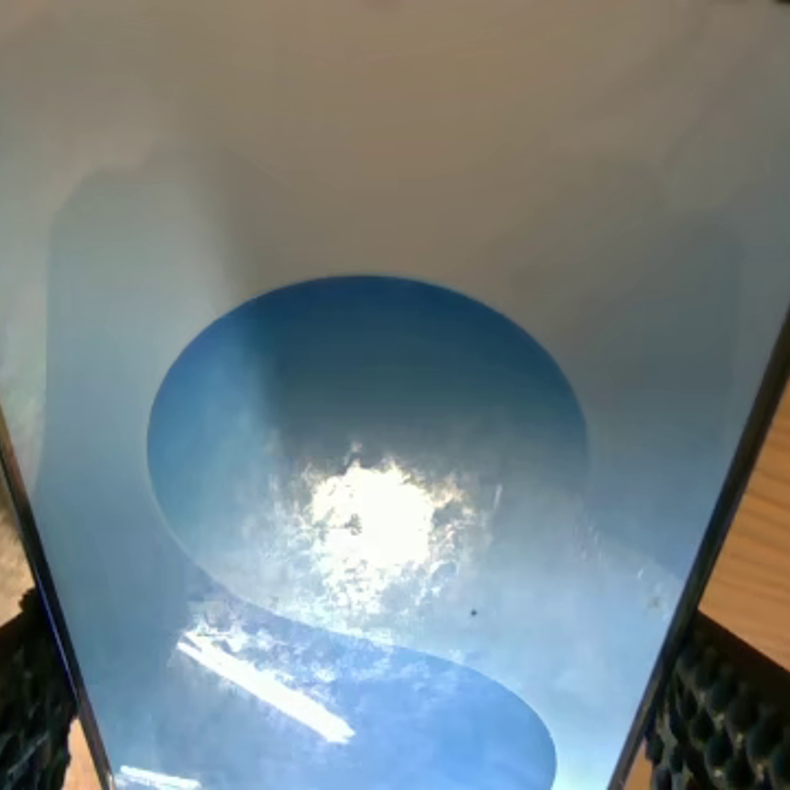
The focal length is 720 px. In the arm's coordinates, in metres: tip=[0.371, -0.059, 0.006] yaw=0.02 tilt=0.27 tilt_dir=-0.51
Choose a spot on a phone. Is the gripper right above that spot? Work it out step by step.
Phone: pixel (385, 253)
Where the gripper would land: (360, 648)
Gap right in the picture ≈ 0.003 m
Gap up in the picture ≈ 0.054 m
Picture right, in the arm's axes = (cos(yaw), sin(yaw)) = (cos(0.02), sin(0.02)) = (1.000, 0.020)
Picture up, in the arm's axes = (-sin(yaw), cos(yaw)) = (-0.020, 1.000)
Move = gap right · picture right + gap up · picture up = 0.003 · (1.000, 0.020) + 0.054 · (-0.020, 1.000) = (0.002, 0.054) m
Target = tip + move = (0.371, -0.059) + (0.002, 0.054) = (0.373, -0.005) m
Distance to move = √(0.002² + 0.054²) = 0.054 m
Lined up (within 0.02 m)? 0.054 ≥ 0.02, so no
